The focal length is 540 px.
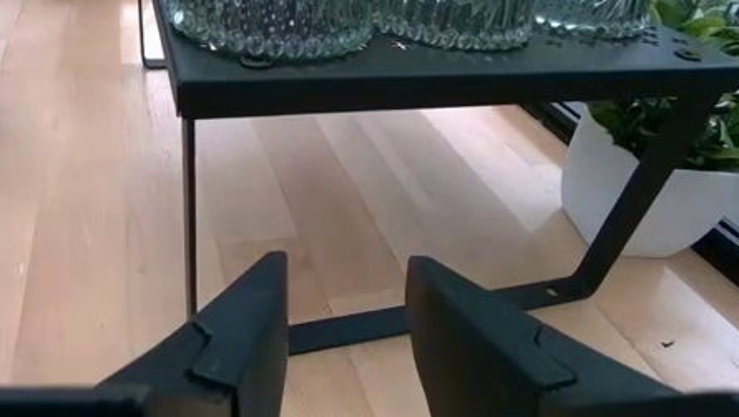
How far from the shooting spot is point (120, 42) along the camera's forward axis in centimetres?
46.3

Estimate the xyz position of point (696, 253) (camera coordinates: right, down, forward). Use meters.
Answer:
(0.200, 0.027, 0.357)

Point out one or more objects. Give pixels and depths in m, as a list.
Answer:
- rack (439, 63): 0.175 m

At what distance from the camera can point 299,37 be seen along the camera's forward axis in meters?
0.156

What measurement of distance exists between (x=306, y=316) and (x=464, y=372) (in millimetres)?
185

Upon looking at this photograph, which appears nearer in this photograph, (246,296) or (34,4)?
(246,296)

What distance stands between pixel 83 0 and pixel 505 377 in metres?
0.612

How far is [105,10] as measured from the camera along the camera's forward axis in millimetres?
519

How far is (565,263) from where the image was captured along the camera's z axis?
327mm

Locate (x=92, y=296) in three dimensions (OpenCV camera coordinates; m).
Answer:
(-0.130, 0.042, 0.241)

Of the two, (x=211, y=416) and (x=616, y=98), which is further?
(x=616, y=98)

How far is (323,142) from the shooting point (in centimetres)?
38.7

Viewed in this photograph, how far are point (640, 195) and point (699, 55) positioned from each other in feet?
0.211

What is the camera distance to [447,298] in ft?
0.284

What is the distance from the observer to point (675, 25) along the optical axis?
0.959ft

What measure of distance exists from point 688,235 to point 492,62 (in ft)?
0.682

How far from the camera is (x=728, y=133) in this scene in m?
0.286

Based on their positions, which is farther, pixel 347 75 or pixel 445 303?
pixel 347 75
